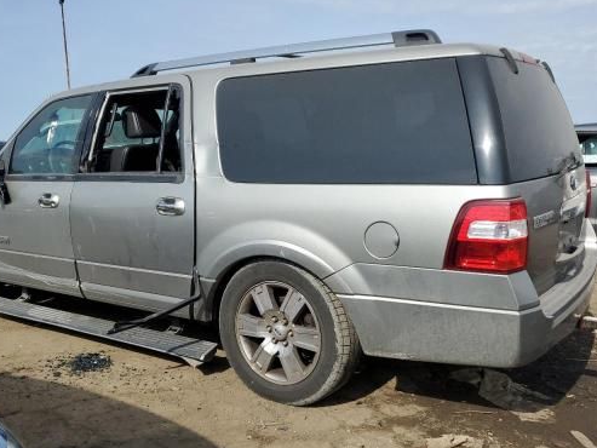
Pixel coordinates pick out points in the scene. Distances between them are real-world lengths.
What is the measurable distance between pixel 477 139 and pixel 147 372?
2.56m

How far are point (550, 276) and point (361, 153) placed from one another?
122 centimetres

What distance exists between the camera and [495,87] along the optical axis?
9.81 feet

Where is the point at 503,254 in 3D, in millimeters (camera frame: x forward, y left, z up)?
(2859, -938, -143)

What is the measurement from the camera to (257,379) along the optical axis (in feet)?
11.8

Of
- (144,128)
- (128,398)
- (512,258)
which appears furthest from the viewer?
(144,128)

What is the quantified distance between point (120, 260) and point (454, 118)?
237cm

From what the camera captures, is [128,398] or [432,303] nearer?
[432,303]

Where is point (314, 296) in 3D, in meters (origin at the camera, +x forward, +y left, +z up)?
(3.33, -0.08, -0.39)

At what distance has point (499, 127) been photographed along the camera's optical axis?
114 inches

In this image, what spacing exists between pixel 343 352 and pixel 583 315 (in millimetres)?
1459

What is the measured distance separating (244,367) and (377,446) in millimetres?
934

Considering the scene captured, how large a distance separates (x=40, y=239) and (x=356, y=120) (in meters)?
2.66

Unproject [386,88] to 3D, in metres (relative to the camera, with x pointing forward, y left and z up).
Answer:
(3.19, -0.45, 0.69)

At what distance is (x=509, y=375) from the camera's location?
4.01 metres

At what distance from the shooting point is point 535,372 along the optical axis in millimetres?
4153

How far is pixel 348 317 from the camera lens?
10.8 feet

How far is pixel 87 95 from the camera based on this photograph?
445 centimetres

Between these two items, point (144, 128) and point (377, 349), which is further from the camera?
point (144, 128)

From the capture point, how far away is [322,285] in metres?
3.33

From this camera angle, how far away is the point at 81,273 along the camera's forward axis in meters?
4.35

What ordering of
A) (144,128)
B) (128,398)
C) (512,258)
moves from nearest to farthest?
(512,258)
(128,398)
(144,128)

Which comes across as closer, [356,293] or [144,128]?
[356,293]
